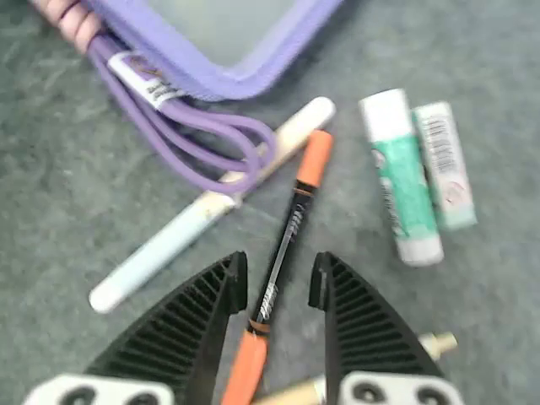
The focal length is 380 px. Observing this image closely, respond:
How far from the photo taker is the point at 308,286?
0.191m

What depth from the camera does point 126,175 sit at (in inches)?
6.98

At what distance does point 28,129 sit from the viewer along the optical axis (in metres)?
0.171

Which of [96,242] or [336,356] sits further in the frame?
[96,242]

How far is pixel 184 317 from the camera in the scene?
0.101 metres

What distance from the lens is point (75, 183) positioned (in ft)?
0.572

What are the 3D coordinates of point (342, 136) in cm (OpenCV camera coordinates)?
(3.3, -3.4, 19.2)

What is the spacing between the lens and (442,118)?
0.606 ft

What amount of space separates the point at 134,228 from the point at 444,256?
157 mm

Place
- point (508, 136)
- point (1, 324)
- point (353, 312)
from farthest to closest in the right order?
point (508, 136)
point (1, 324)
point (353, 312)

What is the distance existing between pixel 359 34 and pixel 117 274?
0.541ft

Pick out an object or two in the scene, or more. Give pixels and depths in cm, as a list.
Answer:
- green-and-white glue stick [404,180]: 17.7 cm
- purple loop strap [203,143]: 18.3 cm
- pale pen [170,245]: 17.1 cm
- orange-and-black pen [291,223]: 18.5 cm

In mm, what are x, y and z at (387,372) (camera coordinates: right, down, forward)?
(23, 36, 80)

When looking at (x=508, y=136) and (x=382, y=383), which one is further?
(x=508, y=136)

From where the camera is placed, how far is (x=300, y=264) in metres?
0.190

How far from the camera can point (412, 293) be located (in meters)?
0.198

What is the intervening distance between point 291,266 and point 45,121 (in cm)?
13.2

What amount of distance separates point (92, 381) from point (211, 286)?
4.7cm
